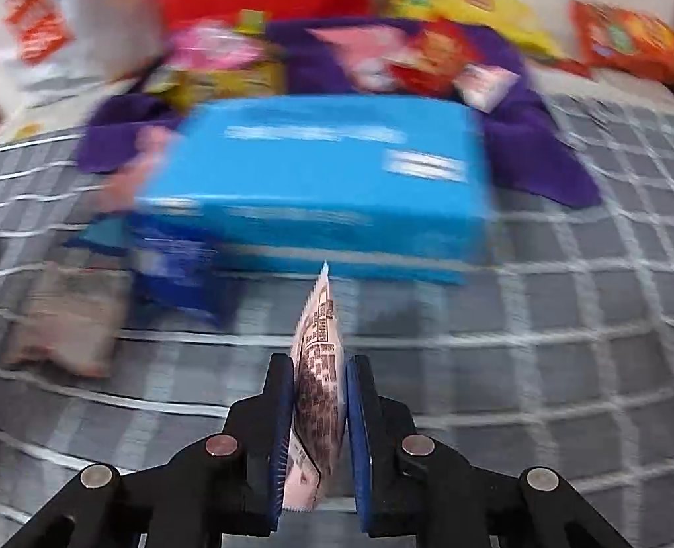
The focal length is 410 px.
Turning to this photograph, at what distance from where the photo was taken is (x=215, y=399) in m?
0.170

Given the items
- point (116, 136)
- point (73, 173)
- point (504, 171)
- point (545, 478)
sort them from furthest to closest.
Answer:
point (73, 173) → point (116, 136) → point (504, 171) → point (545, 478)

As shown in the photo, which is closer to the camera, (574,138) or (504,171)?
(504,171)

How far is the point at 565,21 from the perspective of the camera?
0.411 metres

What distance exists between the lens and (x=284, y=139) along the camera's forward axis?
0.184 meters

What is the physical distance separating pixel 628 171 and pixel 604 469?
0.713ft

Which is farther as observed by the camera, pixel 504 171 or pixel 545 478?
pixel 504 171

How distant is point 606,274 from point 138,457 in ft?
0.815

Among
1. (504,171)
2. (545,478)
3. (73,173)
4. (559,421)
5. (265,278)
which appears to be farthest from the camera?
(73,173)

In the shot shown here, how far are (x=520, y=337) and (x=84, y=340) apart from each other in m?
0.223

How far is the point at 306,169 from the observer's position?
172 millimetres

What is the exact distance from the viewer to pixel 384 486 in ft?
0.229

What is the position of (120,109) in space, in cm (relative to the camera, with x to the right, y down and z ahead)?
(-18.3, -13.9, 29.2)

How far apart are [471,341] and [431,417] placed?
4.1 centimetres

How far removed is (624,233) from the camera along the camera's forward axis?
0.668 ft

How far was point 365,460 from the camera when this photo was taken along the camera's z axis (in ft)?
0.251

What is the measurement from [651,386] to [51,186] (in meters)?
0.434

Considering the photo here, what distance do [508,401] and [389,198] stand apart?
10.0 cm

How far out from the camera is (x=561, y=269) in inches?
7.72

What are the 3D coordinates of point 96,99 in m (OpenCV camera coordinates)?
(-0.277, -0.201, 0.382)

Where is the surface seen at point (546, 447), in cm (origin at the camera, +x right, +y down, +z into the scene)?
(8.7, 7.2, 14.3)

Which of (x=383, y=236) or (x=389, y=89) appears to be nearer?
(x=383, y=236)

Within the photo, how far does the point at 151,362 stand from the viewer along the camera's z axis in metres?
0.183
